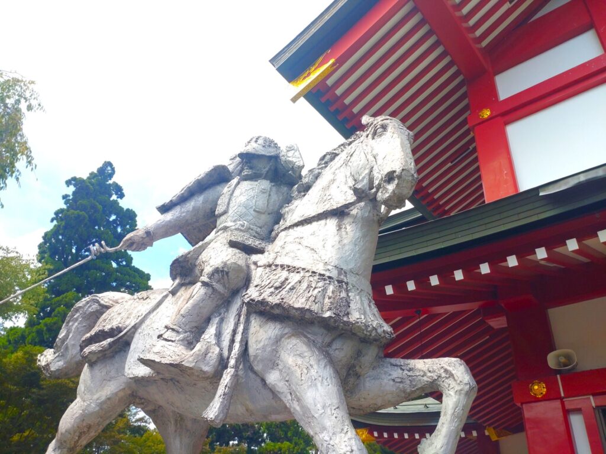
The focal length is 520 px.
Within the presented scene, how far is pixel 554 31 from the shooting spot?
17.5 ft

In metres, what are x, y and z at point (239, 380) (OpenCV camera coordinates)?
(-0.28, 0.69, 2.32)

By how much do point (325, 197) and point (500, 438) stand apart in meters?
6.58

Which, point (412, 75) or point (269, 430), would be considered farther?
point (269, 430)

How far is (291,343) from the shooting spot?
7.23 feet

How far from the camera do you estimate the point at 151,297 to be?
309cm

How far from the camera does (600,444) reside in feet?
12.1

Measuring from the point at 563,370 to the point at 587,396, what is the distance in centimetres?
25

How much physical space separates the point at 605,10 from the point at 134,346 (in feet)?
17.1

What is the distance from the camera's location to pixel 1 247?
37.6 feet

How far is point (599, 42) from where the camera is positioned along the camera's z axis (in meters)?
5.03

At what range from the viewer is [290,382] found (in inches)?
84.4

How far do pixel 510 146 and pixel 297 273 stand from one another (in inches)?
144

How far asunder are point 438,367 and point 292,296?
2.22 ft

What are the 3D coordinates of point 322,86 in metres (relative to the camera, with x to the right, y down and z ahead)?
(0.19, -1.42, 5.24)

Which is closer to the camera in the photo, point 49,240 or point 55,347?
point 55,347

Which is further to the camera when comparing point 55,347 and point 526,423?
point 526,423

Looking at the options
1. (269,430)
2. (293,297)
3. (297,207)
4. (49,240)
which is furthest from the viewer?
(49,240)

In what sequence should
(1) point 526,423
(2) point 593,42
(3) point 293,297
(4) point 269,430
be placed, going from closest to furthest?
(3) point 293,297 → (1) point 526,423 → (2) point 593,42 → (4) point 269,430

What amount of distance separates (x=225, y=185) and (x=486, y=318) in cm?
287

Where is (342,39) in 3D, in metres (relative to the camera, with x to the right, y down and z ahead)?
(0.36, -1.71, 4.73)

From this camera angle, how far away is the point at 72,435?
2.95 metres

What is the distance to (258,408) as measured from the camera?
7.75 ft
